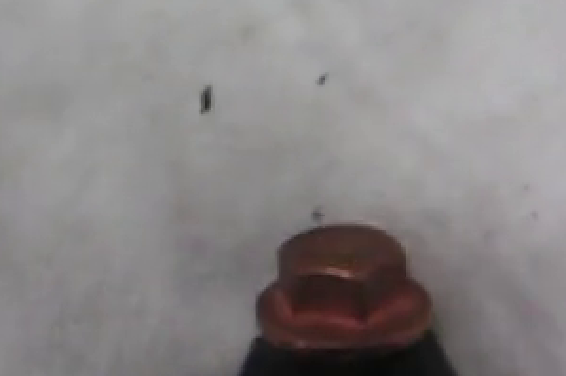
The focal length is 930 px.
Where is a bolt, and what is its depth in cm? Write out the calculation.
Pixel: (344, 293)
Endpoints: (266, 288), (424, 288)
Size in the image = 424 − 266 = 158 px
Real size ≈ 1.8 cm
Distance from the camera = focal length × real size / size in the image = 930 × 1.8 / 158 = 10.6 cm
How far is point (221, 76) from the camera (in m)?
0.11
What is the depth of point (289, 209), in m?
0.11
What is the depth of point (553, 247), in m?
0.11
